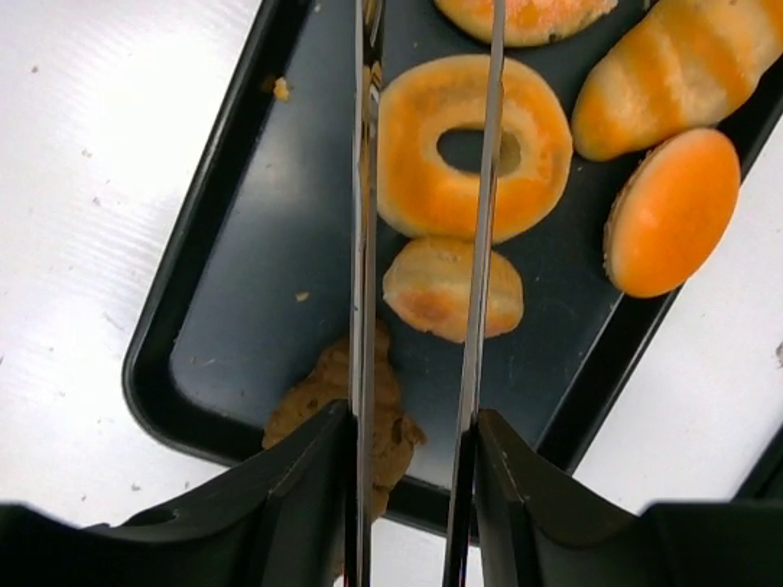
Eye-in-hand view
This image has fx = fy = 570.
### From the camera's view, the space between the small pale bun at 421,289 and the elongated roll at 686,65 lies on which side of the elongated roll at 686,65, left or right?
left

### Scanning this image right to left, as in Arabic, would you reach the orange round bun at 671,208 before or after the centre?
before

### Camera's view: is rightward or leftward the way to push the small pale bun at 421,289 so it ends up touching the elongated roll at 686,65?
rightward

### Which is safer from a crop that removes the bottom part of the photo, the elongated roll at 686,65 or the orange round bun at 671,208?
the elongated roll

